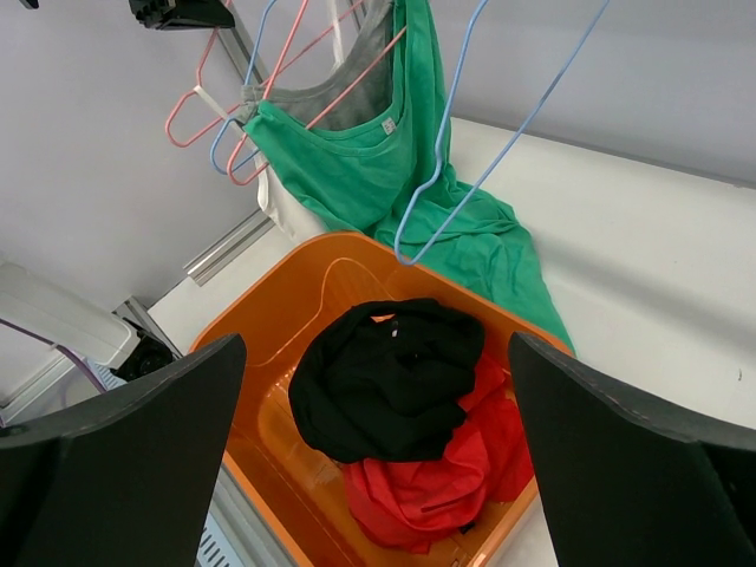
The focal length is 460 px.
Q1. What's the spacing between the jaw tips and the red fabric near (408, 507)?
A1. approximately 32 cm

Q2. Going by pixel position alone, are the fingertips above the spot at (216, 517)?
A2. yes

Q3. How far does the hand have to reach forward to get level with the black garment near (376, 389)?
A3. approximately 10 cm

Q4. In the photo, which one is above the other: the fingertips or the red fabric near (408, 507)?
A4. the fingertips

